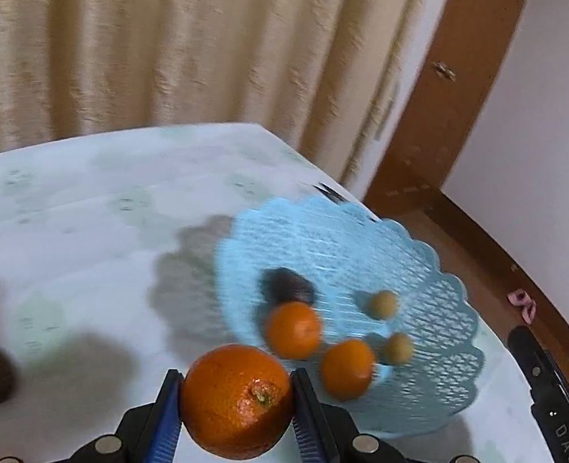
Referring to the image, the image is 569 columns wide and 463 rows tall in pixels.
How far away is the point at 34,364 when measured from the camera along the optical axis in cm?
17.0

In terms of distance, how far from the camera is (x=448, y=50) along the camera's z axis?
1321 mm

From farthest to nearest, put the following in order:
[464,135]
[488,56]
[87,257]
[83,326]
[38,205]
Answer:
[464,135], [488,56], [38,205], [87,257], [83,326]

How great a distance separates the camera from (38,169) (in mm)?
321

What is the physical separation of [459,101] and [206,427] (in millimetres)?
2093

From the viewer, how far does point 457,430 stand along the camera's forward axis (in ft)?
0.748

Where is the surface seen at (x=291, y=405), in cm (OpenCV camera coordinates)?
(0.3, 5.4, 9.9)

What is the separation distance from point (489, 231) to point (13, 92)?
257.0 cm

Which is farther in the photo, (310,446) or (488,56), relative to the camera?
(488,56)

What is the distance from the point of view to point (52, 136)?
1.862 ft

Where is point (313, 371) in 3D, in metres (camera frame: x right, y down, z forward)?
(0.022, 0.099, 0.233)

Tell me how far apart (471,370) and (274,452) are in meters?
0.155

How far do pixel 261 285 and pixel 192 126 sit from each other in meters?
0.316

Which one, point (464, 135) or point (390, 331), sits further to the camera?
point (464, 135)

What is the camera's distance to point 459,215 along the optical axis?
230.5 cm

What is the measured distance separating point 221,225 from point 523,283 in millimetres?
2434

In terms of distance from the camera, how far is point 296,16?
0.698 meters

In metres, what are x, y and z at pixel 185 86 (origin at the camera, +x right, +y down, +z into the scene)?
(-0.209, -0.334, 0.713)

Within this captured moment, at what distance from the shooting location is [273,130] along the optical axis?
0.890m

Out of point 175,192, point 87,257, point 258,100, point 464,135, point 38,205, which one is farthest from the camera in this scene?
point 464,135

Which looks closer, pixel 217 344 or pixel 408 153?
pixel 217 344

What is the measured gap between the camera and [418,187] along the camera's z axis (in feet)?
6.777

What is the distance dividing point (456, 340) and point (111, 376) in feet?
0.862
